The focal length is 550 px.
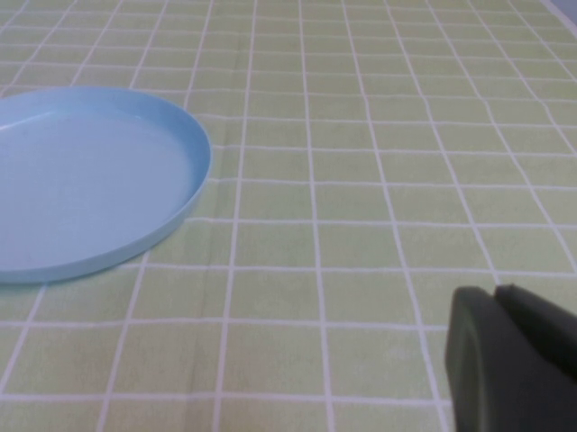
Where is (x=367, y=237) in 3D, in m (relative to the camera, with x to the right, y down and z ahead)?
(0.049, 0.006, 0.333)

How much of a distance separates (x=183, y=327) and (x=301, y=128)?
200 millimetres

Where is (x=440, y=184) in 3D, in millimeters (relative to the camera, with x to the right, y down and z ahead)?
(105, -30, 375)

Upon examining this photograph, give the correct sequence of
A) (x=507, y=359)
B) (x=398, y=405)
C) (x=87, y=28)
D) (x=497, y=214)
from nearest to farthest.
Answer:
1. (x=507, y=359)
2. (x=398, y=405)
3. (x=497, y=214)
4. (x=87, y=28)

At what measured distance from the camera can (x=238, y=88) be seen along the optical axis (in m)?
0.46

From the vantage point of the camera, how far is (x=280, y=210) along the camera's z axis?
0.35 m

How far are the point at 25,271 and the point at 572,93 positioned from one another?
0.45 m

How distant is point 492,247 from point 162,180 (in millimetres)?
212

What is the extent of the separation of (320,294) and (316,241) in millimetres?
41

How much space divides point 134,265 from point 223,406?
101 millimetres

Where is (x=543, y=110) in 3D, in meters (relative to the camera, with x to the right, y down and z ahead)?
(0.211, -0.097, 0.453)

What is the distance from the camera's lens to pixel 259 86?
46.2cm

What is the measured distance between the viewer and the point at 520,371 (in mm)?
77

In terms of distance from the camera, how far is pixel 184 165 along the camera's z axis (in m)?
0.37

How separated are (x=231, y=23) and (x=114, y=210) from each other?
29.4cm

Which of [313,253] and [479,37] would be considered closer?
[313,253]

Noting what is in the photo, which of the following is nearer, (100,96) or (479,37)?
(100,96)

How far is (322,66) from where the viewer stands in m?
0.49

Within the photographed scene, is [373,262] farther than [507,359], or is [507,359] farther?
[373,262]

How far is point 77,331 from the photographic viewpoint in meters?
0.27

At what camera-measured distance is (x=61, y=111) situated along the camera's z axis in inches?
16.19

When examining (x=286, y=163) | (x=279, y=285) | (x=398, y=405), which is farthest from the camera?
(x=286, y=163)

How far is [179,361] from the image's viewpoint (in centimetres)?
26.3
